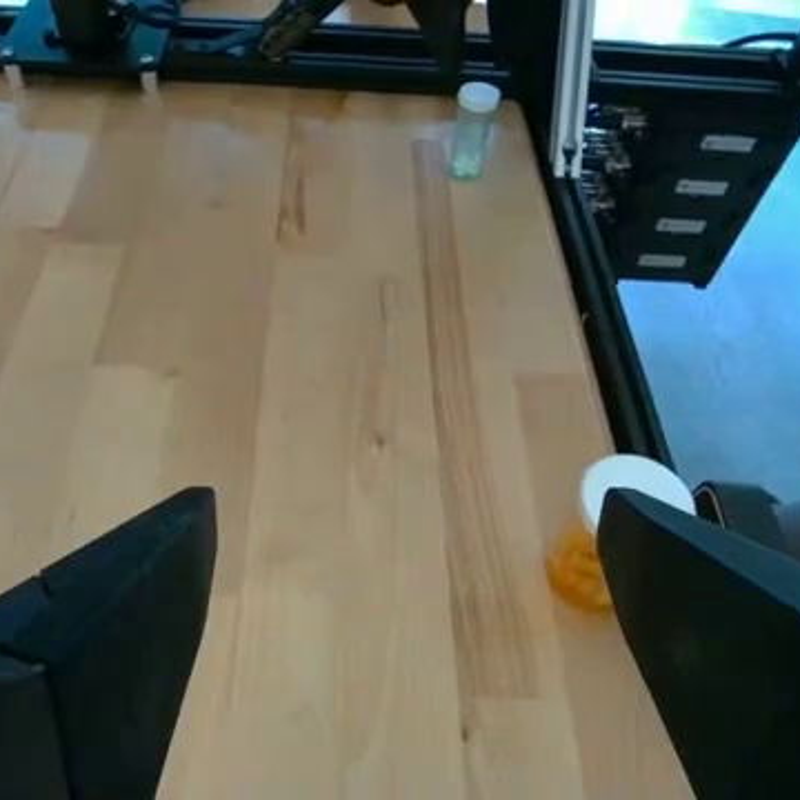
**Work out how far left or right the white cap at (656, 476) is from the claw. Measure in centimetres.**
11.9 cm right

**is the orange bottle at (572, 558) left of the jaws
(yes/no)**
no

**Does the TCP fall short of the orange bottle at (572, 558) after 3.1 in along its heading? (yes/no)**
yes

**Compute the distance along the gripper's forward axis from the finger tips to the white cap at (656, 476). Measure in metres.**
approx. 0.170 m

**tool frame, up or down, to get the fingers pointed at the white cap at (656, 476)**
down

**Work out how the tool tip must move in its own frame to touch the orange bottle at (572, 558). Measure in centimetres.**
9.2 cm right, 11.6 cm down, 17.8 cm forward

